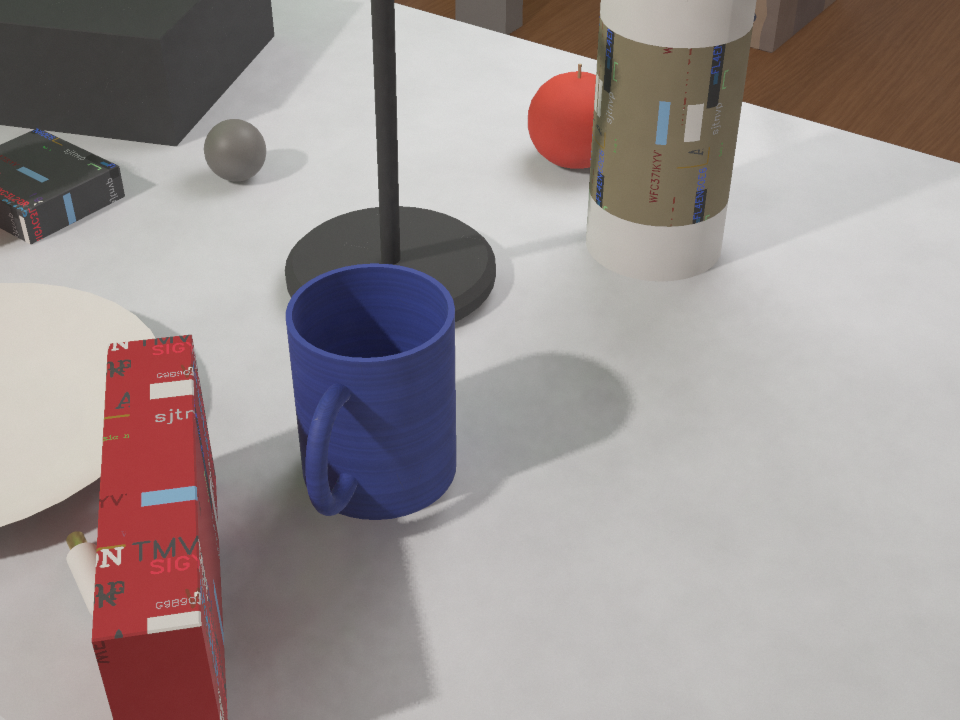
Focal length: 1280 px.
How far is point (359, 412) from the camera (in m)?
0.590
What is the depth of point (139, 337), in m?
0.715
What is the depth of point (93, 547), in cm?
59.9
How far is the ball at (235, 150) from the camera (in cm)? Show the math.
Real size ~ 4.2 cm
Edges: (213, 128), (257, 172)
Size in the image = sqrt((257 - 213)**2 + (172 - 128)**2) = 62 px
Depth = focal length * real size / size in the image = 1280 * 4.2 / 62 = 86.7 cm
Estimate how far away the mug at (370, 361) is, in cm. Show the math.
Real size ~ 12.6 cm
Edges: (369, 264), (373, 519)
Size in the image = sqrt((373 - 369)**2 + (519 - 264)**2) = 255 px
Depth = focal length * real size / size in the image = 1280 * 12.6 / 255 = 63.2 cm
